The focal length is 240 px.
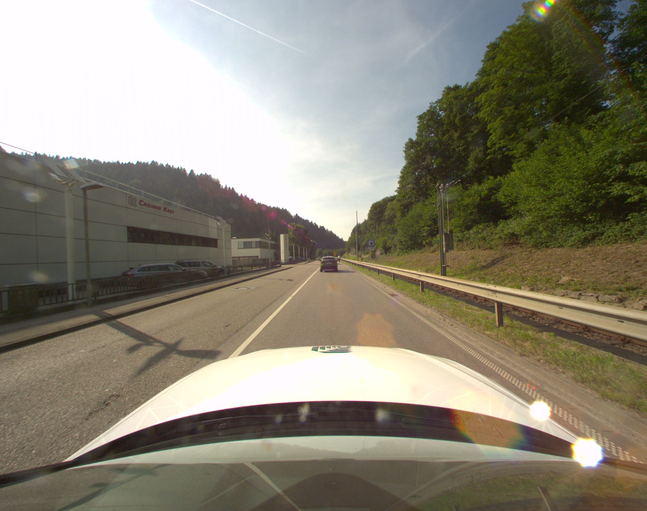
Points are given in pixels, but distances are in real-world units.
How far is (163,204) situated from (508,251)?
1199 inches

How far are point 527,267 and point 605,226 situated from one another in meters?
3.99

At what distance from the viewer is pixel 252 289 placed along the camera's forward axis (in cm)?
1152

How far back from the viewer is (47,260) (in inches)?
521

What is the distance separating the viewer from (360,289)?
1097 cm

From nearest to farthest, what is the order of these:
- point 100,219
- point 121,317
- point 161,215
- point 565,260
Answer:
1. point 121,317
2. point 565,260
3. point 100,219
4. point 161,215

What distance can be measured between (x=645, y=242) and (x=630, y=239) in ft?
3.68

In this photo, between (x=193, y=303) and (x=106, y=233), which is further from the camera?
(x=106, y=233)

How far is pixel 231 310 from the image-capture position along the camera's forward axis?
699 cm

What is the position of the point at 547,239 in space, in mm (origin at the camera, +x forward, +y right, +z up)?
(15683, 14207, 922)

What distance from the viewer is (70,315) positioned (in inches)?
251

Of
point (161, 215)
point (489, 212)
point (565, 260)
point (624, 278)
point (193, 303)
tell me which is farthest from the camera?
point (489, 212)

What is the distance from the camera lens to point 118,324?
18.6 ft

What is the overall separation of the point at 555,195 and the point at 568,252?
4110mm

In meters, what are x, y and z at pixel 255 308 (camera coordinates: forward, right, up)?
(7.13, -2.12, -1.58)

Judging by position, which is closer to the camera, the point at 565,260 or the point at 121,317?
the point at 121,317

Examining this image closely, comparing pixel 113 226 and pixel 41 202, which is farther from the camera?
pixel 113 226

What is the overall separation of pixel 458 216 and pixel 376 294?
2402cm

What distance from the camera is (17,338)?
4.43 m

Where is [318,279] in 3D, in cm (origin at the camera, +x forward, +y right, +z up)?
(1597, -61, -164)

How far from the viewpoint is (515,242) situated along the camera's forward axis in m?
19.4

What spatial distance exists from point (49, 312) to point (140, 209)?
1690 centimetres

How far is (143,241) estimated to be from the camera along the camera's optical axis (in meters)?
20.6
